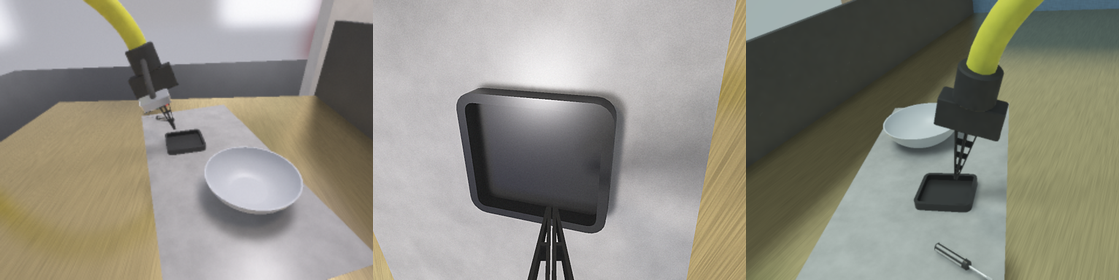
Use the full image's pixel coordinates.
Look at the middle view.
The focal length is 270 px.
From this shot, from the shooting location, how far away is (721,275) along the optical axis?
0.667 feet

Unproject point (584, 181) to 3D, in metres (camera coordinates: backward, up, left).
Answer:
(-0.199, -0.031, -0.019)

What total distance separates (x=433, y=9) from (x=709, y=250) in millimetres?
259

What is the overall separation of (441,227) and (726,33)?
0.287m

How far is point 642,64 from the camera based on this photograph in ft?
0.521

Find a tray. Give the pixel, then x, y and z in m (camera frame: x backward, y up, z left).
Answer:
[539,154], at (-0.201, -0.011, 0.015)

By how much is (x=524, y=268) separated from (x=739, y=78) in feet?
0.778

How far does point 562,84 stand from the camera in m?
0.177

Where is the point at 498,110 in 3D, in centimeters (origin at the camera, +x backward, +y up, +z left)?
(-19.5, 2.2, 4.5)

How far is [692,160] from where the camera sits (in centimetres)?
17.4

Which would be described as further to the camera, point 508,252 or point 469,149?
point 508,252

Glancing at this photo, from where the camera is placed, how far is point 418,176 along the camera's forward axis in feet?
0.825

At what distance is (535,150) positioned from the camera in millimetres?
200

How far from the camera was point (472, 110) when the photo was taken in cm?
19.6

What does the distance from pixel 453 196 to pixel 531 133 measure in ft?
0.362

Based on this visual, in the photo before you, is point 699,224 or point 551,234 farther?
point 551,234

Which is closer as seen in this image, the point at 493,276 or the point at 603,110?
the point at 603,110

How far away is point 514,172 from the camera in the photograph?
0.214 meters
